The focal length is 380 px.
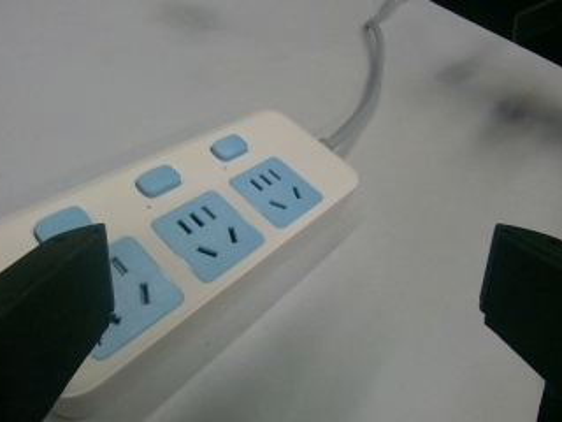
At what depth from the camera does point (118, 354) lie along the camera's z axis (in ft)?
0.39

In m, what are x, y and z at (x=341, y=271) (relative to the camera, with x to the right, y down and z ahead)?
(0.031, 0.031, 0.200)

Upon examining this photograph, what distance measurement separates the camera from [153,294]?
0.13 meters

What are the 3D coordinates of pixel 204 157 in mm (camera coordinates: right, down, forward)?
(-37, -26, 184)

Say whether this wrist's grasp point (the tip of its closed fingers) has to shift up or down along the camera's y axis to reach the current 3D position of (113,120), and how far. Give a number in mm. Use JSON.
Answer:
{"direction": "up", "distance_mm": 61}

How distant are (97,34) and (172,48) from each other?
0.05 meters

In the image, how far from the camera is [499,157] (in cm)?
32.0

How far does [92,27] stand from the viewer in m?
0.28

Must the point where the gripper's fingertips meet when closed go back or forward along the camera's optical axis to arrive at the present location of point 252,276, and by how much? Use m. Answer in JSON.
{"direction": "forward", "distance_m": 0.043}

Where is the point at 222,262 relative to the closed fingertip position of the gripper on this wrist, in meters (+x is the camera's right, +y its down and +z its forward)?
(-0.027, 0.013, 0.035)

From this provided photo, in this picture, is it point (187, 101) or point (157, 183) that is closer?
point (157, 183)

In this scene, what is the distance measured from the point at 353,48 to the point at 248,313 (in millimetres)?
302

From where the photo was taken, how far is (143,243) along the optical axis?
0.474 feet

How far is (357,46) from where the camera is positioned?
379 mm

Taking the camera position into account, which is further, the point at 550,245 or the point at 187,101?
the point at 187,101

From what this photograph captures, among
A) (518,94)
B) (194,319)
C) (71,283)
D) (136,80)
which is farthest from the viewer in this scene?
(518,94)

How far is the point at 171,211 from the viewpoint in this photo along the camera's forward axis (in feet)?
0.52

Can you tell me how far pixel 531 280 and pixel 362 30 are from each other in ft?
1.28

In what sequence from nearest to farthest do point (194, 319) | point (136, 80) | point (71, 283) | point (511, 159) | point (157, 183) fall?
point (71, 283), point (194, 319), point (157, 183), point (136, 80), point (511, 159)

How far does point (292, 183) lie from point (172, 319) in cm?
8.9

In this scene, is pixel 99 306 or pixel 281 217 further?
pixel 281 217

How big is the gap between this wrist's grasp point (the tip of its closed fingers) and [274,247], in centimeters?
4.9

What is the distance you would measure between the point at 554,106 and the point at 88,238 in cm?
49.2

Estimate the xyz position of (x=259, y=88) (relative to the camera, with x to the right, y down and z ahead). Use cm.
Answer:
(-1.7, -9.1, 28.5)

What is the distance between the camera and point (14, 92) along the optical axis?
0.21 m

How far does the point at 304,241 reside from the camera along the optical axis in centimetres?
18.7

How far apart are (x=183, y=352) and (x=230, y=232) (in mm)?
52
